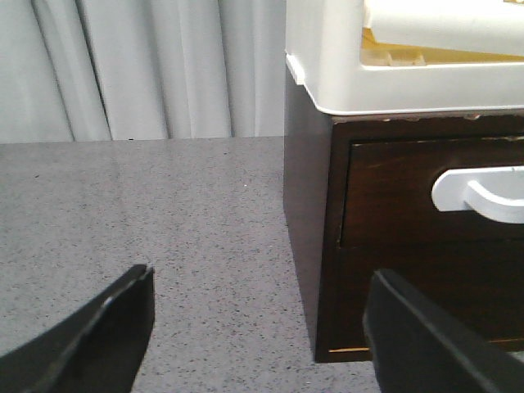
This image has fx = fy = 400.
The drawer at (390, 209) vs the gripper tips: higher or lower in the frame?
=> In the frame, the drawer at (390, 209) appears higher than the gripper tips.
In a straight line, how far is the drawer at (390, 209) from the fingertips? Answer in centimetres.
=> Around 18 centimetres to the drawer at (390, 209).
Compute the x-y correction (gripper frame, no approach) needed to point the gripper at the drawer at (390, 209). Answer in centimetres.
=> To center the drawer at (390, 209) on the tool axis, the gripper moves 9 centimetres right and 4 centimetres down.
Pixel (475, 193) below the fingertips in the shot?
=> No.
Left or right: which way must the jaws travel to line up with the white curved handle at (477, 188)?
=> That's right.
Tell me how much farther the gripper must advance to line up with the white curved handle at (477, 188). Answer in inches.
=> The white curved handle at (477, 188) is 5 inches ahead.
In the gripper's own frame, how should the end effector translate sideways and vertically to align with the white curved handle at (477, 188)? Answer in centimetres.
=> To center the white curved handle at (477, 188) on the tool axis, the gripper moves 14 centimetres right and 2 centimetres down.
